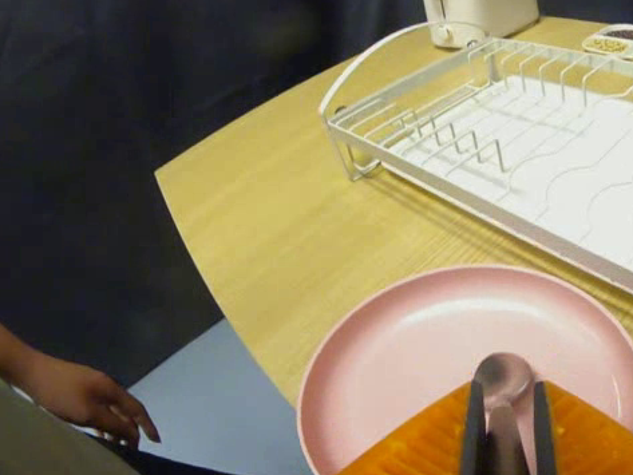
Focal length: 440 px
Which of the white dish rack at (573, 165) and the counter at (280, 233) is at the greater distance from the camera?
Between the counter at (280, 233) and the white dish rack at (573, 165), the one that lies farther from the camera is the counter.

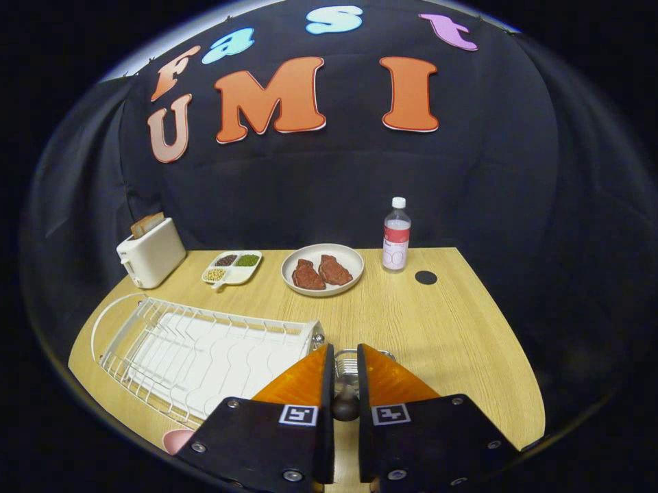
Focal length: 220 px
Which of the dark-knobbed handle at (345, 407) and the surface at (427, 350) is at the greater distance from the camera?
Between the surface at (427, 350) and the dark-knobbed handle at (345, 407), the one that lies farther from the camera is the surface at (427, 350).

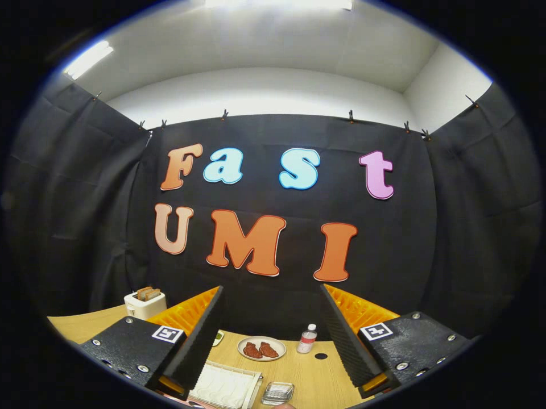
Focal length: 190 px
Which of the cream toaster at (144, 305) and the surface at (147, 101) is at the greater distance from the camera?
Between the surface at (147, 101) and the cream toaster at (144, 305), the one that lies farther from the camera is the surface at (147, 101).

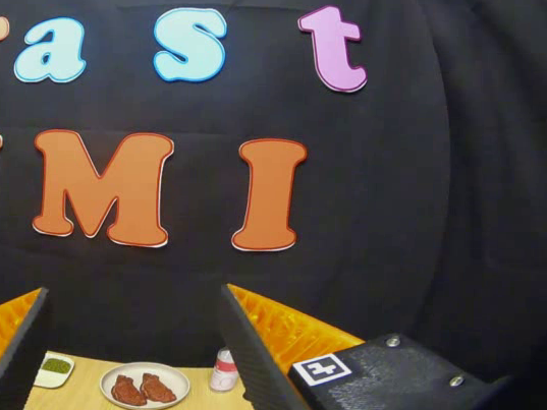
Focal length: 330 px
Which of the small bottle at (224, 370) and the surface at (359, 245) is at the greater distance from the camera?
Between the surface at (359, 245) and the small bottle at (224, 370), the one that lies farther from the camera is the surface at (359, 245).

